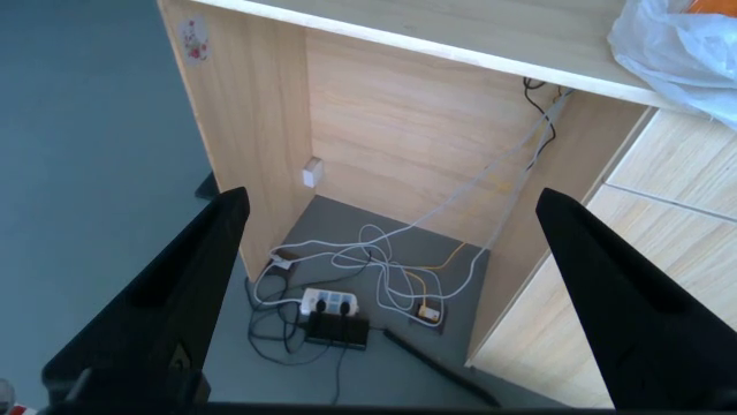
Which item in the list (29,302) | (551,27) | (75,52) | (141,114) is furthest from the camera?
(75,52)

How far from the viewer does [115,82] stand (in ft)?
6.363

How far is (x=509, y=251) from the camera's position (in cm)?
102.0

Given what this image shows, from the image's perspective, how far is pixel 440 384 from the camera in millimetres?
1106

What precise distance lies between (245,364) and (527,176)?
970 mm

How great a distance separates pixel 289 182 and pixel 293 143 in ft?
0.445

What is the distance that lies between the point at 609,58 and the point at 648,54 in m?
0.057

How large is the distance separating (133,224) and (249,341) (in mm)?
659

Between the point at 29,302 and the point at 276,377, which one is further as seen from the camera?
the point at 29,302

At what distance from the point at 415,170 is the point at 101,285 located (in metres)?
1.084

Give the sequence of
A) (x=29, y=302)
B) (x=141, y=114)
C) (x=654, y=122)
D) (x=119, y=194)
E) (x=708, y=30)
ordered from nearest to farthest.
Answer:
(x=708, y=30), (x=654, y=122), (x=29, y=302), (x=119, y=194), (x=141, y=114)

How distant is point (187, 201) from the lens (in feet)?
4.839

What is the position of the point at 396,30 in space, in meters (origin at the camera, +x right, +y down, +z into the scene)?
(0.038, -0.243, 0.508)

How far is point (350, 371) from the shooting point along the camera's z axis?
111.5 centimetres

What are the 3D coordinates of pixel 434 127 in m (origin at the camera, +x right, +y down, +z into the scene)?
(0.194, -0.251, 1.112)

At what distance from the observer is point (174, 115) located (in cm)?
177.0

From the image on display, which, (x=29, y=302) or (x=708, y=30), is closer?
(x=708, y=30)

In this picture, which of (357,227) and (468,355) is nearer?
(468,355)

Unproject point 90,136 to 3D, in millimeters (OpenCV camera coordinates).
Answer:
(-1222, -343, 1688)

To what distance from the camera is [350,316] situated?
1189mm

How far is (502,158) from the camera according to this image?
3.616ft

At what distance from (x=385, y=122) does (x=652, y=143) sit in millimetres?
759

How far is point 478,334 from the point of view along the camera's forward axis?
1083mm
